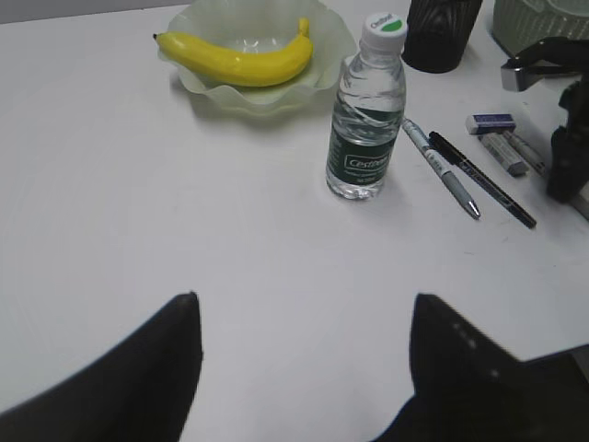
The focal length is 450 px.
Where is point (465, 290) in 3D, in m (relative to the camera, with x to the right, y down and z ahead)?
(0.144, 0.073, 0.385)

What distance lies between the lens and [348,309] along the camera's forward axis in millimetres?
371

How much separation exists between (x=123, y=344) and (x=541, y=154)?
1.639 feet

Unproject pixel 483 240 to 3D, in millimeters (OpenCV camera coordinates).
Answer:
(173, 33, 416)

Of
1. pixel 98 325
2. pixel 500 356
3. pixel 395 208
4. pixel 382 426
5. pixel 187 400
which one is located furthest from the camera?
pixel 395 208

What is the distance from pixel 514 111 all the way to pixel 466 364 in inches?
20.09

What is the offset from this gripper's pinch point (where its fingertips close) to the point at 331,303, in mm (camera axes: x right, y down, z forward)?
(28, 50, 253)

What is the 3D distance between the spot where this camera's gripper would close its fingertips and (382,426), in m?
0.241

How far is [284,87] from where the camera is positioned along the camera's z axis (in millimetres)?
535

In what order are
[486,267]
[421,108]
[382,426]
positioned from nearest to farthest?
[382,426] < [486,267] < [421,108]

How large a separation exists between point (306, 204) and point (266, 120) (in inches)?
4.91

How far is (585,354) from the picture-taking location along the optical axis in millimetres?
363

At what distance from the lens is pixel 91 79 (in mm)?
537

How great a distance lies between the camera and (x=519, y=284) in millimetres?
390

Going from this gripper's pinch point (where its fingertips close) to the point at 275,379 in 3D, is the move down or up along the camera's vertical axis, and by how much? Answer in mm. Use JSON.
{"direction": "down", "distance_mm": 98}

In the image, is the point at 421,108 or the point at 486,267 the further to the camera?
the point at 421,108

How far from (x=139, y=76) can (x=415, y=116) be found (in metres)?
0.328

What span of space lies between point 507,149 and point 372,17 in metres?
0.236

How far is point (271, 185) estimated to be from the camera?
0.448 m

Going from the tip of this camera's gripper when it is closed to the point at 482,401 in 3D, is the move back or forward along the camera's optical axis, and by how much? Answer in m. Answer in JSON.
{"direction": "back", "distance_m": 0.043}

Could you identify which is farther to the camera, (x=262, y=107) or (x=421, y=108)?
(x=421, y=108)

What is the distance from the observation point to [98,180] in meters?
0.446

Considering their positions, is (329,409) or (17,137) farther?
(17,137)

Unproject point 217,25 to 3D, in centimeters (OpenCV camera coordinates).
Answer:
(-9.5, -22.1, 56.1)

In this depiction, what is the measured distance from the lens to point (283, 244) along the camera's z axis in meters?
0.407

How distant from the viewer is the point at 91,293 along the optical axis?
374mm

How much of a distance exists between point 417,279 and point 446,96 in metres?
0.254
